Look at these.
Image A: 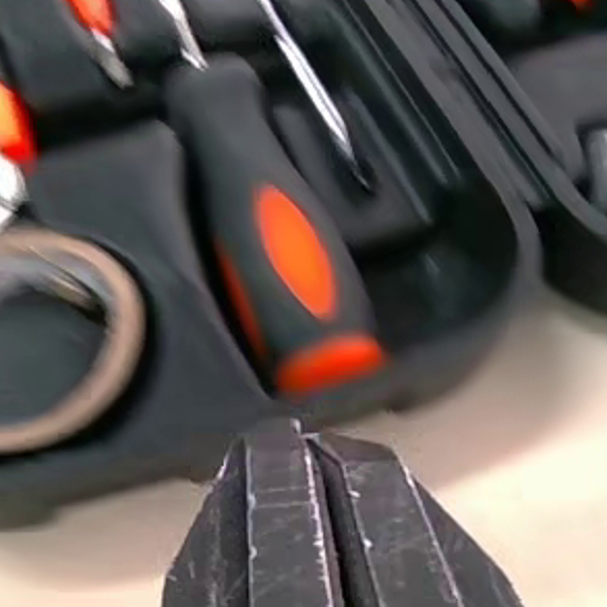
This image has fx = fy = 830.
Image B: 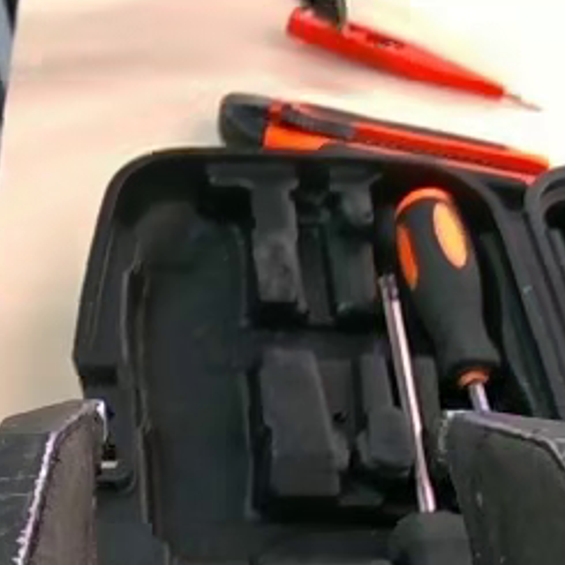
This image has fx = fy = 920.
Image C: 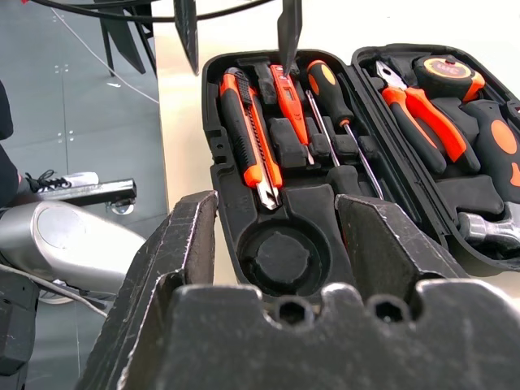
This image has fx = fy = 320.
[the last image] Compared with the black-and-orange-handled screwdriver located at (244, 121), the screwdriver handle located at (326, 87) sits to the right in the photo.
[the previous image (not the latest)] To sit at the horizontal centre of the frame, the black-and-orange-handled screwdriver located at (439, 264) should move left.
